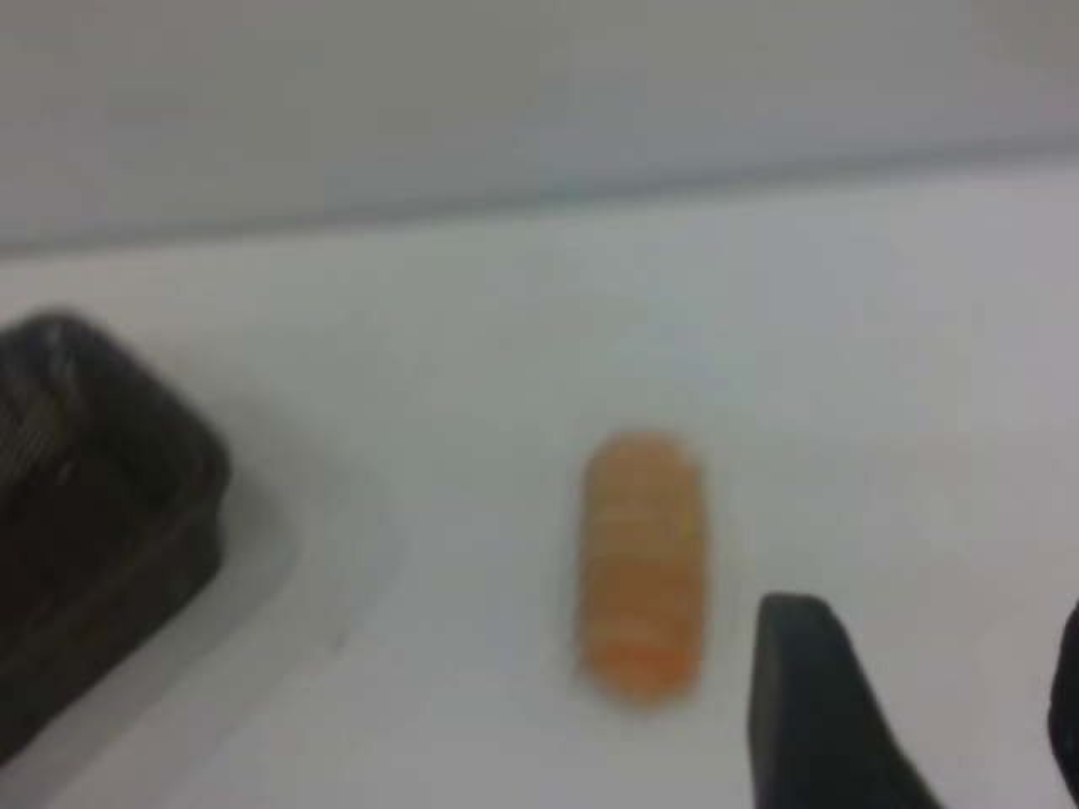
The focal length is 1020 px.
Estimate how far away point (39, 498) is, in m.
0.545
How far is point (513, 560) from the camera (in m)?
0.538
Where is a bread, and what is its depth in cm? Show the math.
Position in the image: (641, 565)
Endpoints: (642, 432), (642, 701)
Span in pixels = 701 − 432 = 269 px
True span ≈ 13.7 cm
Depth = focal length × true span / span in pixels = 1020 × 13.7 / 269 = 51.9 cm
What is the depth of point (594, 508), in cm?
51.1
